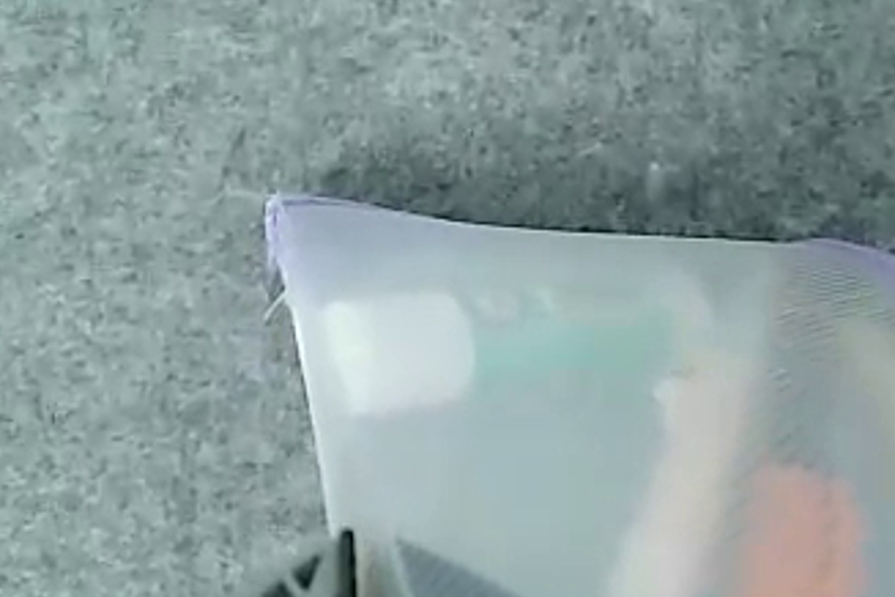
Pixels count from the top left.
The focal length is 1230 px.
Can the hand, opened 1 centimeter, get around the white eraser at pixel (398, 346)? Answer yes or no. No
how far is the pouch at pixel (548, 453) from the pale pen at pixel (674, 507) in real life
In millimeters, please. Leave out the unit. 28
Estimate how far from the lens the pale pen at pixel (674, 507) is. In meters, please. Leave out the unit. 0.248
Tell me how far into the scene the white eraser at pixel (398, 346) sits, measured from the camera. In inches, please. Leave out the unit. 10.0
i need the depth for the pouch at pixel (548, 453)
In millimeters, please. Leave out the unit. 252
